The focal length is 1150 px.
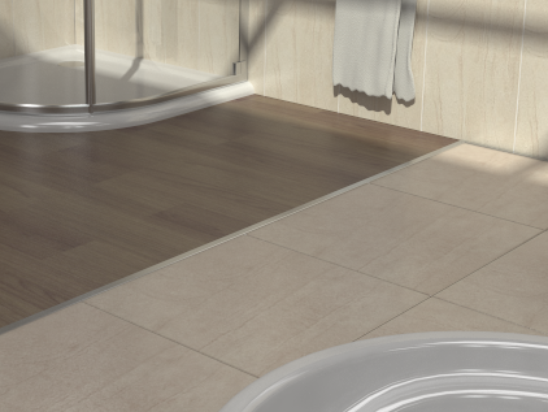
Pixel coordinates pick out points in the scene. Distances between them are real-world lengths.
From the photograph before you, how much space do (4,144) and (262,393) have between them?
1.59 m

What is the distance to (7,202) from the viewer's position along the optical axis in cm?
281

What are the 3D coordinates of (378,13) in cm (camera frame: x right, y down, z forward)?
(31, -57, 339)

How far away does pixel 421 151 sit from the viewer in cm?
331

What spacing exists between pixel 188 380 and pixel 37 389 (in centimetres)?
26

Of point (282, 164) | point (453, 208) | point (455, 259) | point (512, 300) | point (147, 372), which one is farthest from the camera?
point (282, 164)

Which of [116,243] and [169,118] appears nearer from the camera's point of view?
[116,243]

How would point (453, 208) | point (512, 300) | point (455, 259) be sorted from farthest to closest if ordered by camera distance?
point (453, 208) > point (455, 259) > point (512, 300)

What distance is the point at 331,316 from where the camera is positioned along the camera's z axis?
2271 millimetres

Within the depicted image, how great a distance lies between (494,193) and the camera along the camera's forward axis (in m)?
2.99

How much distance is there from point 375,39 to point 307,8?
326 millimetres

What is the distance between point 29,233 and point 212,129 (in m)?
0.96

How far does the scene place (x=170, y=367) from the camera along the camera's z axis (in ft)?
6.73

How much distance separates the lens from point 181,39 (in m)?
3.57

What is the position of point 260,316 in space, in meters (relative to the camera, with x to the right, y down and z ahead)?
(-0.03, 0.21, 2.26)

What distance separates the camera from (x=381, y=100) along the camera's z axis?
3.56 m

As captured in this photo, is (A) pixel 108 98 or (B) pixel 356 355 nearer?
(B) pixel 356 355

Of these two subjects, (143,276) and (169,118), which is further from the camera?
(169,118)

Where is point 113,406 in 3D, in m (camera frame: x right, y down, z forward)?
(-0.27, 0.33, 1.92)

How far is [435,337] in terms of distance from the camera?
2.16 metres

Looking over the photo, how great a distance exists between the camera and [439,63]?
134 inches

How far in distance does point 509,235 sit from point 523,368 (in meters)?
0.59

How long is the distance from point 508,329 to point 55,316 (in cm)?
86
